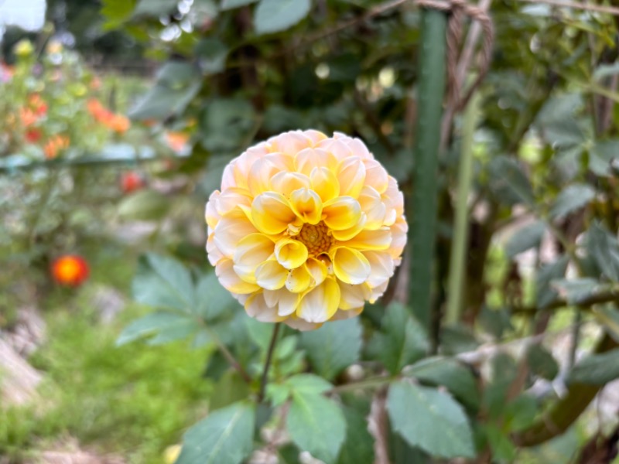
How far does the camera sit from the yellow dahlia bloom? Roughly is fine. Write numbers in words. Answer: Thirty-six centimetres.
Which has the larger distance to the camera, the yellow petal at pixel [371, 240] or the green leaf at pixel [429, 420]? Answer: The green leaf.
Is the flower petal at pixel [320, 302] less than 20 centimetres out from the lens? Answer: No.
For my depth test, please say which of the flower stem at pixel [268, 363] and the vertical green stake at pixel [426, 162] is the farther object. Answer: The vertical green stake.
Estimate the distance from the camera to point [265, 18]. Roughly is fine. Write numbers in words. Answer: Forty-five centimetres.
Now find how far the flower petal at pixel [320, 302] is from the flower stem at pixel [268, 363]. Roughly is fine. Write numbers in words. Answer: Six centimetres.
closest to cam between point [261, 216] and point [336, 333]? Answer: Point [261, 216].
What's the range from the camera to point [247, 129]? Roughly is fine. Write numbers in words. Answer: Fifty-nine centimetres.
